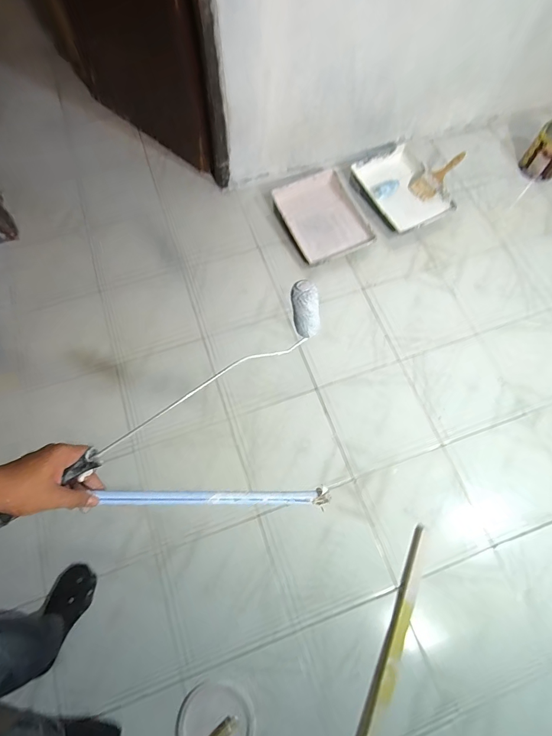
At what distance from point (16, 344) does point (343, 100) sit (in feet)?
5.36

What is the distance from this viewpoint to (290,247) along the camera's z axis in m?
1.48

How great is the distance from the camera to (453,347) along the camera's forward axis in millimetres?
1333

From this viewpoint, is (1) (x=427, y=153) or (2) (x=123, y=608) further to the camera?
(1) (x=427, y=153)

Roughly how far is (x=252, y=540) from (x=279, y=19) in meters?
1.70

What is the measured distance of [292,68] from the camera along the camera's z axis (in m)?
1.39

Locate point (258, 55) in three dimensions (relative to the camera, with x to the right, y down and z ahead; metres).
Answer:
(-0.062, -1.109, 1.314)

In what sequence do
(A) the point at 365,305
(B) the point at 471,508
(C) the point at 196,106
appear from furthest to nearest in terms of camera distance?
(C) the point at 196,106, (A) the point at 365,305, (B) the point at 471,508

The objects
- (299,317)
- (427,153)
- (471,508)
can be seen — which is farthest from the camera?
(427,153)

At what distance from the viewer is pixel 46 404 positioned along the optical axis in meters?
1.26

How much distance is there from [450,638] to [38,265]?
6.203 ft

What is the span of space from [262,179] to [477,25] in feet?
3.38

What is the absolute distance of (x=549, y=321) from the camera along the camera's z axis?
4.609 feet

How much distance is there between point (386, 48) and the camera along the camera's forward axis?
146.3cm

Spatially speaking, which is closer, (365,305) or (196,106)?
(365,305)

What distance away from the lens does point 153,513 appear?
109.2 centimetres

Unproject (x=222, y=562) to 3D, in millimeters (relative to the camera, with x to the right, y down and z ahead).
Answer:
(-154, 558, 1063)

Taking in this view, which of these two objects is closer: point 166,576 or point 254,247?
point 166,576

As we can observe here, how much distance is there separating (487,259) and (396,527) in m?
1.10

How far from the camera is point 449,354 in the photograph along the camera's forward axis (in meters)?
1.32

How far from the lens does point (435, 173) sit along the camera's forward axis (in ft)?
5.21

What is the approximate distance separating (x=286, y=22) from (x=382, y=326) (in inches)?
43.18

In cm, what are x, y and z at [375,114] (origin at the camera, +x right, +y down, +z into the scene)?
(43.9, -111.9, 163.2)
